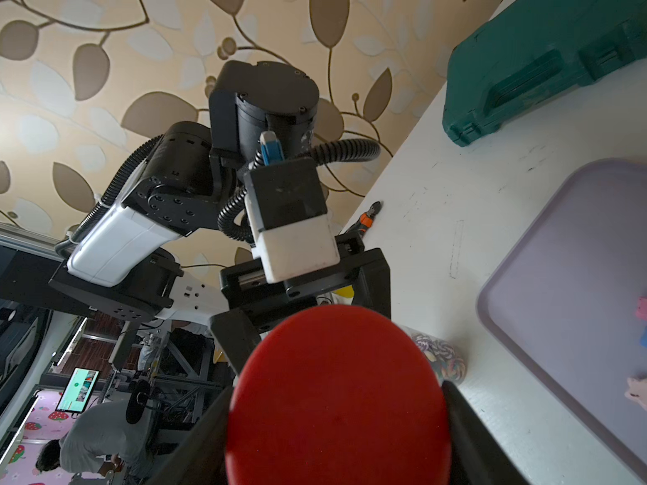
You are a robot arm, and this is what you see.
The purple tray located at (611, 244) stays put; if you carried the red lid there, would you move it right or left across the image? Answer: Right.
Toward the red lid: does the purple tray located at (611, 244) go closer to the camera or farther from the camera? Answer: Closer.
Assuming the red lid stays put, should the purple tray located at (611, 244) be carried down or up in the picture to reach it? Answer: Down.
